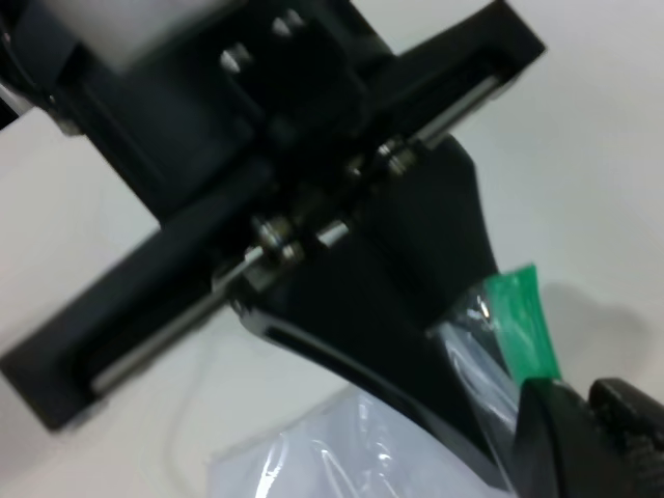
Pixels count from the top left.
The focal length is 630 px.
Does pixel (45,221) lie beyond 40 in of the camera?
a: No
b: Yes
a

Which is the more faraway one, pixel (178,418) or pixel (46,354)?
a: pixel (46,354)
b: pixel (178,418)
b

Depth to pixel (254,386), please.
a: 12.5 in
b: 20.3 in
a

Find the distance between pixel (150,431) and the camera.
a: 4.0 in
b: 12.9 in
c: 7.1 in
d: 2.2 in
b

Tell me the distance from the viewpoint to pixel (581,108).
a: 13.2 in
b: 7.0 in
a

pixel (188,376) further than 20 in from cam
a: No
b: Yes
a

